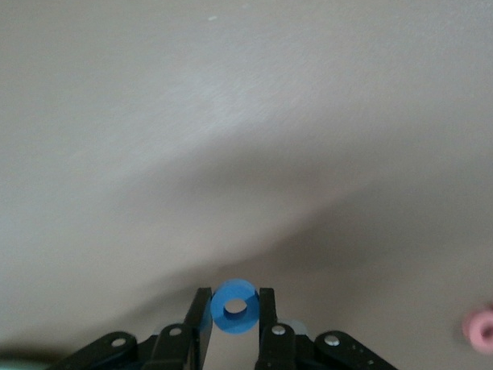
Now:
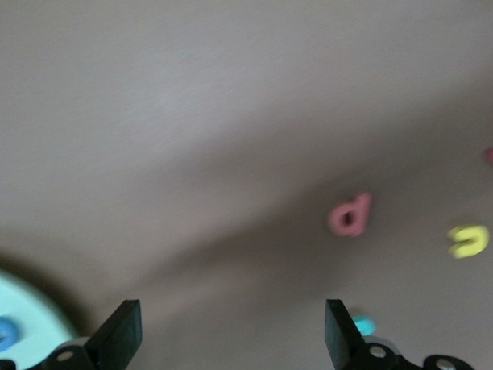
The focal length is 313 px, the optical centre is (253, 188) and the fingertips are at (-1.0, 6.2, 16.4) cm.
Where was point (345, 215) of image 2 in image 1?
[486, 326]
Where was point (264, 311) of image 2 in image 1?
out of view
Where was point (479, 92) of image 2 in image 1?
out of view
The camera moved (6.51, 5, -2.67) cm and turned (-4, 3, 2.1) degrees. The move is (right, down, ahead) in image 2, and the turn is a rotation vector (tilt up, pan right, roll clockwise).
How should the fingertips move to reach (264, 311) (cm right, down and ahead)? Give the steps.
Match in image 1: out of view, so can't triangulate
Depth: about 25.5 cm
Right of the camera = (x - centre x) * depth / focal length = (264 - 253) * 25.5 / 313 = 0.9 cm
Down from the camera = (y - centre y) * depth / focal length = (311 - 188) * 25.5 / 313 = 10.0 cm
From the fingertips = (right, down, depth) - fingertips = (0.9, 10.0, 25.5) - (-1.0, 6.2, 16.4) = (1.9, 3.8, 9.1) cm
Between the fingers? no
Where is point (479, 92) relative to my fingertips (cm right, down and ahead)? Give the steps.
Match in image 1: out of view, so can't triangulate
Depth: about 23.0 cm
Right of the camera: about 16.8 cm
Down from the camera: about -7.1 cm
From the fingertips = (right, down, depth) - fingertips = (16.8, -7.1, 23.0) - (-1.0, 6.2, 16.4) = (17.8, -13.3, 6.6) cm
Between the fingers? no
